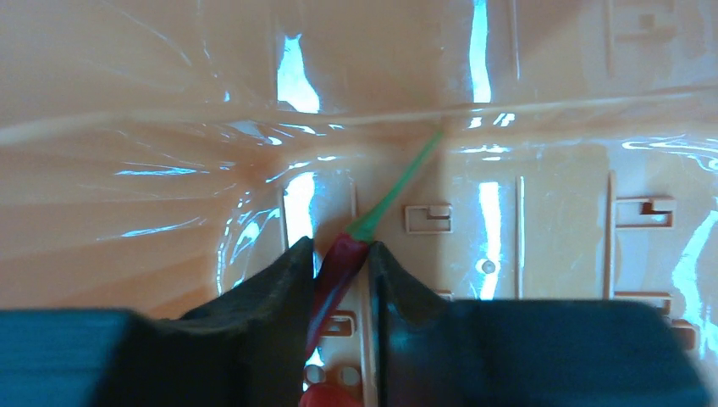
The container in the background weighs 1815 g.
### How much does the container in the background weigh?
1815 g

### Has the red chilli at (x=337, y=271) got more than 20 cm of space between it and the camera? Write 1 for yes and 0 for no.
0

### what is distance between the surface at (x=391, y=149) and the red chilli at (x=337, y=271)
Use centimeters. Just the number.
5.3

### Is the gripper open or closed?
It is closed on the thing between its fingers.

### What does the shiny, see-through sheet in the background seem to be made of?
It seems to be made of clear plastic.

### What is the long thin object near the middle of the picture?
It is a red chilli with a green stem.

